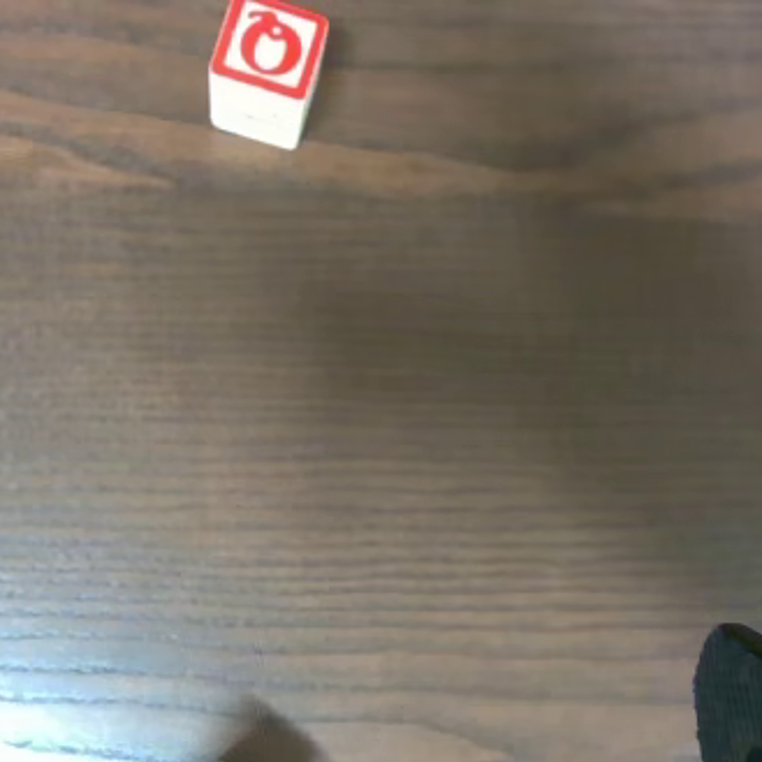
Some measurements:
Input: Give the vertical distance between the gripper's pointing direction and the cube at pixel <260, 82> in the hand-mounted camera view.
Output: 6.8cm up.
Input: Where does the cube at pixel <260, 82> sit, left or right, with respect to the gripper?
Output: Left.
Input: Along the approach direction, how far must the gripper still advance to reach the cube at pixel <260, 82>?
Output: 16.7cm.
